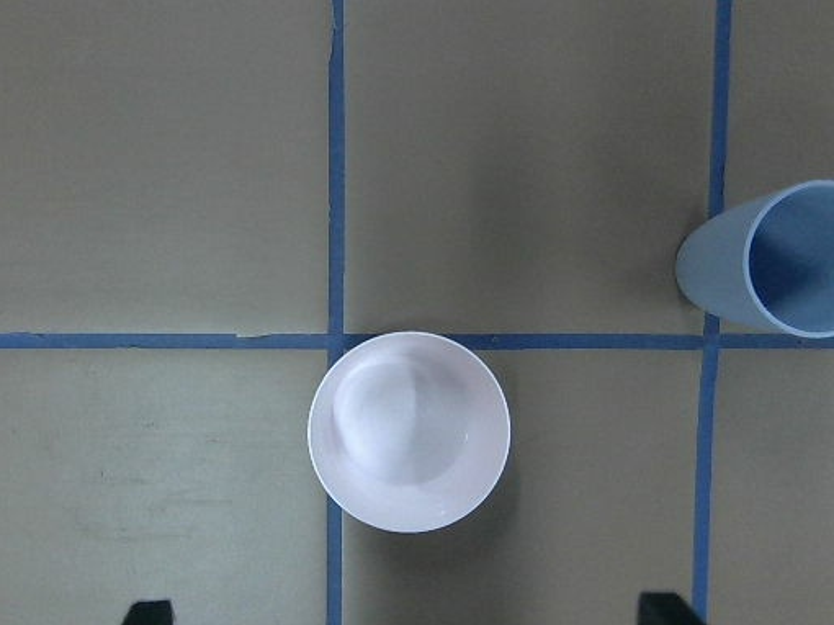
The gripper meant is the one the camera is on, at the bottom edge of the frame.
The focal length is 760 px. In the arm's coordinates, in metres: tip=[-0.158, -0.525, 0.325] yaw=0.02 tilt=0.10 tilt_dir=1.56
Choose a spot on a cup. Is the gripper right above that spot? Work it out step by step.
Cup: pixel (774, 264)
Going straight down, the gripper lands at: (363, 422)
Error right in the image ≈ 0.252 m
Error up in the image ≈ 0.095 m
Image right, in the arm's axes = (cos(yaw), sin(yaw)) = (cos(0.02), sin(0.02)) = (1.000, 0.020)
Image up, in the arm's axes = (-sin(yaw), cos(yaw)) = (-0.020, 1.000)
Move = error right × image right + error up × image up = 0.252 × (1.000, 0.020) + 0.095 × (-0.020, 1.000) = (0.250, 0.100) m
New position = tip + move = (-0.158, -0.525) + (0.250, 0.100) = (0.092, -0.425) m
Distance to move = √(0.250² + 0.100²) = 0.269 m
Lined up (within 0.02 m)? 0.269 ≥ 0.02, so no
